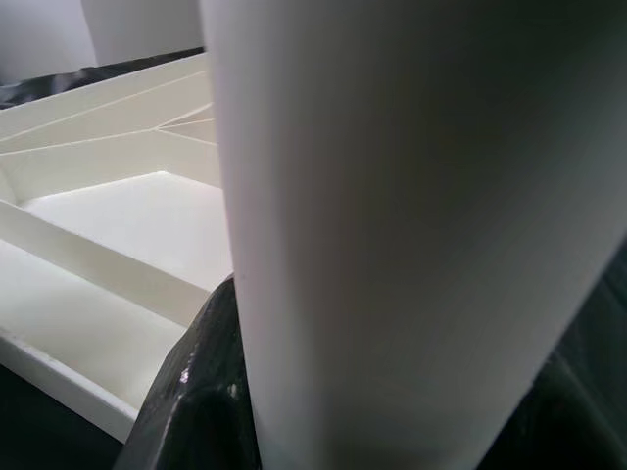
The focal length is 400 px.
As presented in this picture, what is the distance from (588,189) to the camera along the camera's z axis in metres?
0.05

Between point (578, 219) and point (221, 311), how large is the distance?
55mm

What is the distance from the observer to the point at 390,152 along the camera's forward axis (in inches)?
1.82

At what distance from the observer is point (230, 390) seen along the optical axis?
58 mm

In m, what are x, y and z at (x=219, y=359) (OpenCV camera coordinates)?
(-0.014, 0.020, 0.060)

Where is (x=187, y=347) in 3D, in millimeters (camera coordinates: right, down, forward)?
(-20, 18, 62)

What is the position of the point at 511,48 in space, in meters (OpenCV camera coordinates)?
(0.021, -0.019, 0.041)

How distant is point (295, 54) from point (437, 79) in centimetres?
1.6

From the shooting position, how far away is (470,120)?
0.04 m

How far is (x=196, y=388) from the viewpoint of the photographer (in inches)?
2.24

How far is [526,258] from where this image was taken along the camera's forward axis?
5.4 centimetres

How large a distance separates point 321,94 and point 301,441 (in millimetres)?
49

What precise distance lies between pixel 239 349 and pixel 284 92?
3.9 cm

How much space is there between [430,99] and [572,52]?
0.051ft

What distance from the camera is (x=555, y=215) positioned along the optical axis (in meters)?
0.05

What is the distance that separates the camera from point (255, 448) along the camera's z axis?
0.198 ft

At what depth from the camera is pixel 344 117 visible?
46 millimetres

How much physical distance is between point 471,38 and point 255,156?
0.094ft
